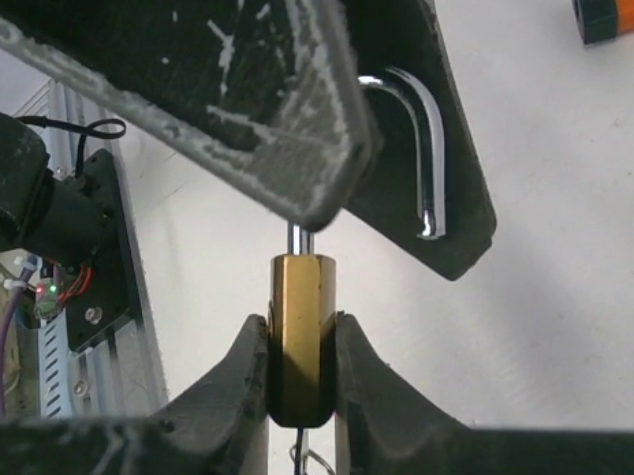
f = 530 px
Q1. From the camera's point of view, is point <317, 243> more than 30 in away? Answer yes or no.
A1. no

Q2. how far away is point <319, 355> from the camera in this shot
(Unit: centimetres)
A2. 12 cm

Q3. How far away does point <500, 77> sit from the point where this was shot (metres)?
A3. 0.32 m

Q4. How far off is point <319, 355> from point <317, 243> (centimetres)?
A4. 21 cm

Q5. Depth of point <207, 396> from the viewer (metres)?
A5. 0.09 m

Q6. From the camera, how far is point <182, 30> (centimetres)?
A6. 7 cm

